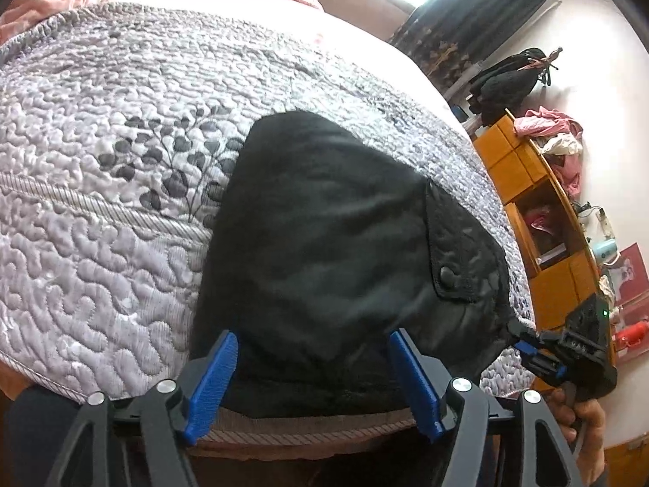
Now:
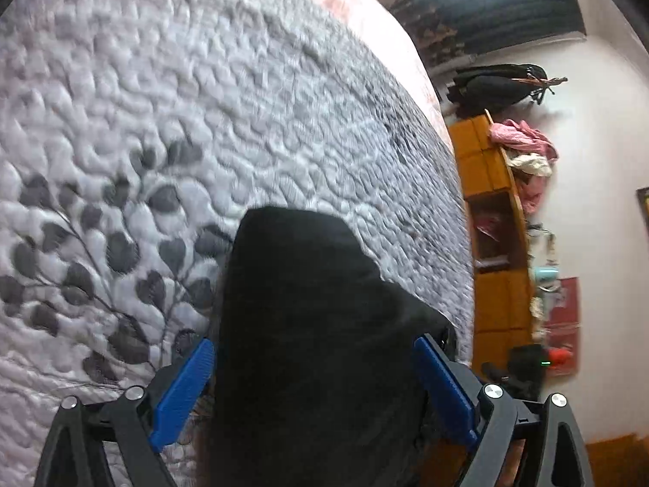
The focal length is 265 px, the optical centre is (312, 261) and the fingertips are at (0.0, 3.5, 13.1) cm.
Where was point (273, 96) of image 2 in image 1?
[275, 89]
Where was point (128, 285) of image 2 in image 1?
[183, 156]
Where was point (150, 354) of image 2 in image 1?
[187, 193]
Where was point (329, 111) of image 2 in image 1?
[320, 96]
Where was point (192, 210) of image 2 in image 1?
[225, 131]
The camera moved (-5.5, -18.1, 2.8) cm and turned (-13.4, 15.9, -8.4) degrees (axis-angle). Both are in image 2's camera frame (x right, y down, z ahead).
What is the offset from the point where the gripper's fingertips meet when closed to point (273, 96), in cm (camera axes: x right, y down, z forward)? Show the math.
Same point in image 1: (275, 89)
Lens distortion: too large to triangulate
Depth by eye ≈ 21.4 cm
Right of the camera ≈ -3.6 cm
Down from the camera ≈ -15.6 cm
From the fingertips = (right, down, depth) - fingertips = (-3.6, -15.6, 21.4) - (0.0, 3.5, 13.1) = (-3.6, -19.1, 8.3) cm
Is that point where the fingertips would close? no
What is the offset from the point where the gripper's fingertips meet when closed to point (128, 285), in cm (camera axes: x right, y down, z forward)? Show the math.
Same point in image 1: (183, 156)
Lens distortion: too large to triangulate
Depth by eye ≈ 12.2 cm
Right of the camera ≈ -10.3 cm
Down from the camera ≈ 1.4 cm
From the fingertips = (right, down, depth) - fingertips = (-10.3, 1.4, 12.2) - (0.0, 3.5, 13.1) = (-10.3, -2.1, -0.9) cm
Is that point where the fingertips would close? no
